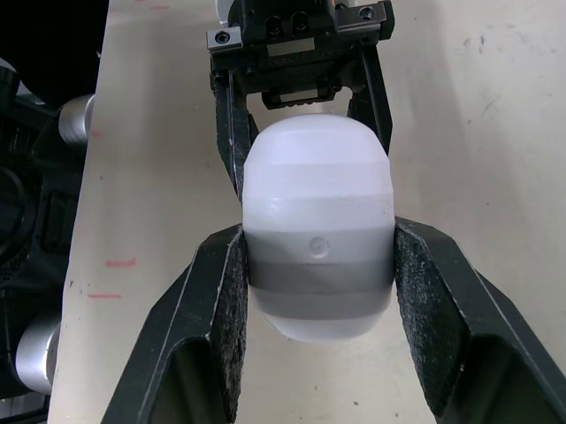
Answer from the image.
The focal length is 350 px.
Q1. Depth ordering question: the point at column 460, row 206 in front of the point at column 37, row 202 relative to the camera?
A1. Yep

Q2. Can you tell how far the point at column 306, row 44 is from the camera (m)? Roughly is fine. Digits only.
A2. 0.13

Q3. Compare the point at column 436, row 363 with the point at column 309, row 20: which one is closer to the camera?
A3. point at column 436, row 363

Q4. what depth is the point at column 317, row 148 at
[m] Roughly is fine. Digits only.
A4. 0.09

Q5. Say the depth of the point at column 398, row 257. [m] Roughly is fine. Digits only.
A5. 0.09

